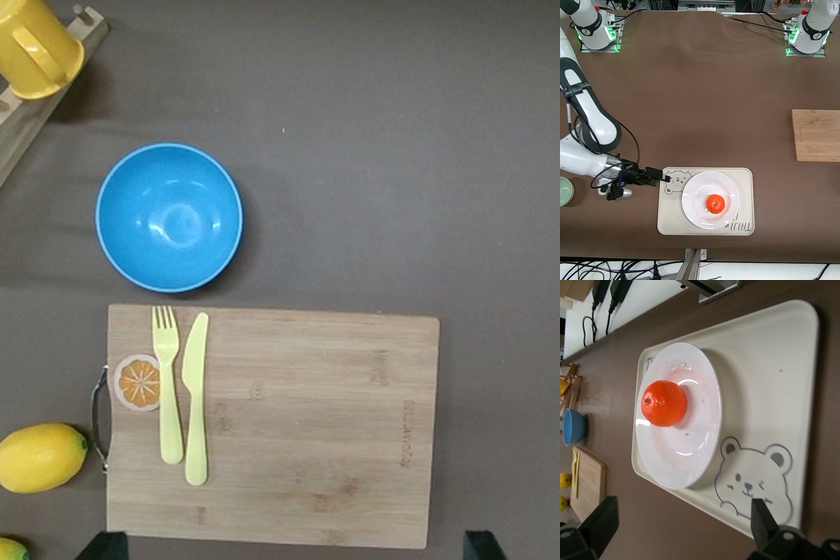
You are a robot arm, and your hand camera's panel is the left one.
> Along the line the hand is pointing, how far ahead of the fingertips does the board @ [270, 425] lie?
Roughly 15.8 inches ahead of the tips.
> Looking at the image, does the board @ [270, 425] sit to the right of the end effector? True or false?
False
